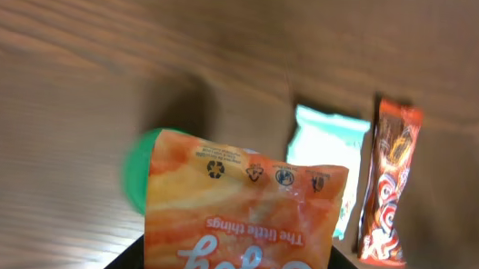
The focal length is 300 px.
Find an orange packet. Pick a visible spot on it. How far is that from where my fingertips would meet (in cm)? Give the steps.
Where the fingertips would meet: pixel (225, 242), depth: about 9.5 cm
Orange packet: pixel (243, 208), depth: about 7.0 cm
Ahead = object depth - fingertip depth = 7.0 - 9.5 = -2.5 cm
Right of the fingertips: about 0.4 cm
Down from the fingertips: about -1.7 cm
Distance = sqrt(ahead^2 + right^2 + down^2) = sqrt((-2.5)^2 + 0.4^2 + (-1.7)^2) = 3.0 cm
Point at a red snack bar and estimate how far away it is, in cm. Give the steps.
Pixel: (401, 118)
Edge pixels: (380, 264), (398, 105)
Span in the image = sqrt((398 - 380)^2 + (264 - 105)^2) = 160 px
True span: about 17.2 cm
Distance = focal length * true span / span in the image = 300 * 17.2 / 160 = 32.2 cm
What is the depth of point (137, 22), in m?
0.280
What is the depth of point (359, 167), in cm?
30.7
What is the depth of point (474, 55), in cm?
34.5
